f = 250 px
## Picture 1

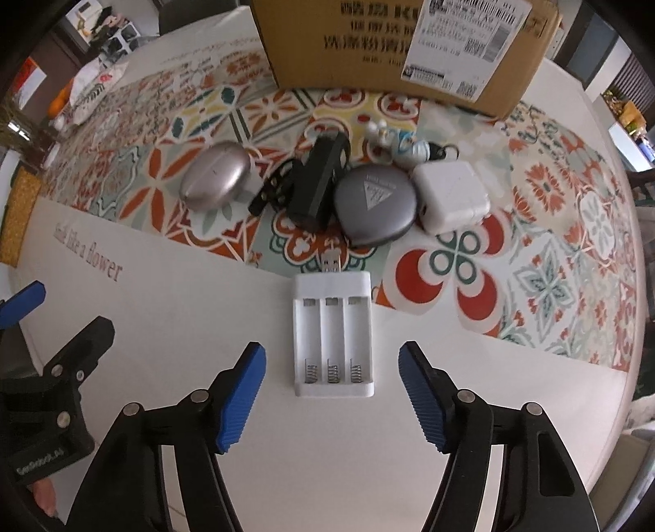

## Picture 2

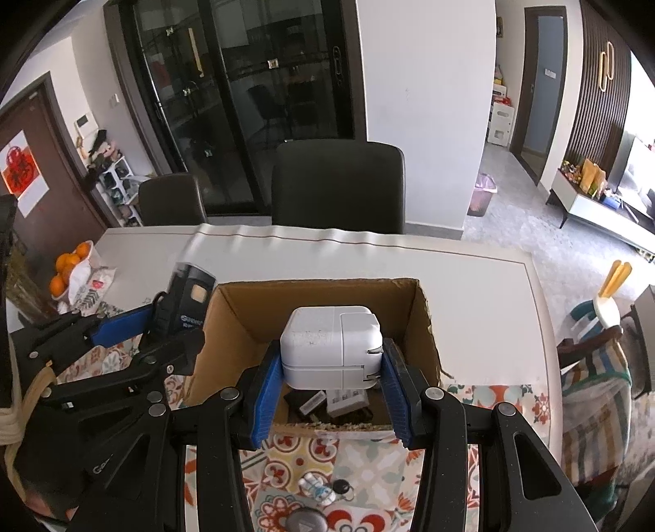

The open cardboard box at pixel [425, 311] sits 0.224 m from the camera.
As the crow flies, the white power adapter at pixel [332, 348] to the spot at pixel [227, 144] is 1.739 m.
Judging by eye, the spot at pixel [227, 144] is 1.391 m from the camera.
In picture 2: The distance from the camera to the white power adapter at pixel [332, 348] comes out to 0.099 m.
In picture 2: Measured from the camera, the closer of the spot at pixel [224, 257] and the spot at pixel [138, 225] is the spot at pixel [224, 257].
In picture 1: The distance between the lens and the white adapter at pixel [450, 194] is 0.135 m.
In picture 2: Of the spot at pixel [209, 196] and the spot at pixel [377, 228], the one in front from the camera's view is the spot at pixel [377, 228].
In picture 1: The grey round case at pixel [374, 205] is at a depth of 0.139 m.
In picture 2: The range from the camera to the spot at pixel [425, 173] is 1.184 m.
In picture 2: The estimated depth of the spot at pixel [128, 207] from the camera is 1.526 m.
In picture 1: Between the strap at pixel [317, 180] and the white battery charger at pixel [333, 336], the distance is 0.096 m.
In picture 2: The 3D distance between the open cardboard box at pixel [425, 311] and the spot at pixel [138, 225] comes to 2.394 m.
